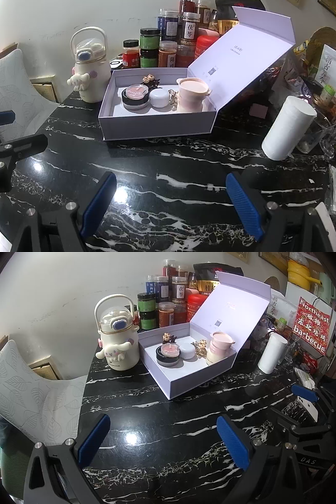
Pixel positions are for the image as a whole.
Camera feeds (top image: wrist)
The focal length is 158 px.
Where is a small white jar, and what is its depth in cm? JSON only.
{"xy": [159, 98], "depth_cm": 35.9}
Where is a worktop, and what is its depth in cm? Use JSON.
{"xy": [172, 183], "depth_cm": 24.3}
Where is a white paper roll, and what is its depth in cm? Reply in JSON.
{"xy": [288, 129], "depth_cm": 23.5}
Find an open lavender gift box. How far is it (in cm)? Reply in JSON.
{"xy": [157, 124], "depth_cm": 29.1}
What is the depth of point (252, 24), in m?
0.30
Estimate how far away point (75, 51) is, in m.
0.30
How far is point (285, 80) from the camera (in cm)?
31.4
